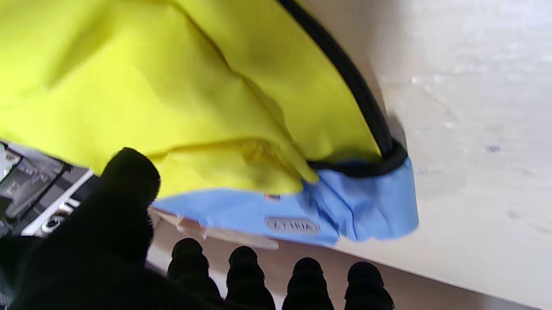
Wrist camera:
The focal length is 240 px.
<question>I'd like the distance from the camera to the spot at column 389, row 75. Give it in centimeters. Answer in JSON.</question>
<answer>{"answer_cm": 12.1}</answer>
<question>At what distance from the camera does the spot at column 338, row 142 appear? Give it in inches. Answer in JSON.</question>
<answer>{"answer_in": 6.1}</answer>
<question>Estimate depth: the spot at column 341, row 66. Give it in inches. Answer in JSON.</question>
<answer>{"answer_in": 4.8}</answer>
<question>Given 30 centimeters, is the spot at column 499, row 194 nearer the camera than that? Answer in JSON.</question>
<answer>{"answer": true}</answer>
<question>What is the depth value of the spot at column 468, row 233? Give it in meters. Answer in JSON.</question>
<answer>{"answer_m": 0.223}</answer>
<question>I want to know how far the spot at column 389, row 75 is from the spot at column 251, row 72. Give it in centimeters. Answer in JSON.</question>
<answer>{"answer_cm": 7.4}</answer>
